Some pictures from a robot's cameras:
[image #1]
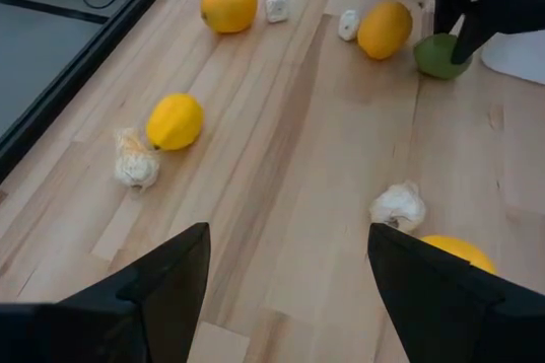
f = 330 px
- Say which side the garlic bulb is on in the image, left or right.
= right
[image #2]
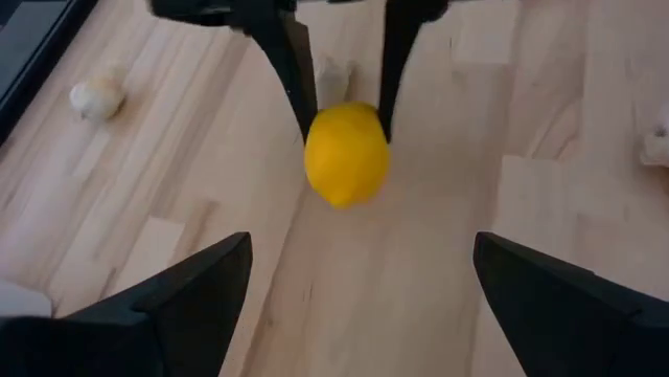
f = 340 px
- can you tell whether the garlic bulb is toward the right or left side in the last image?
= left
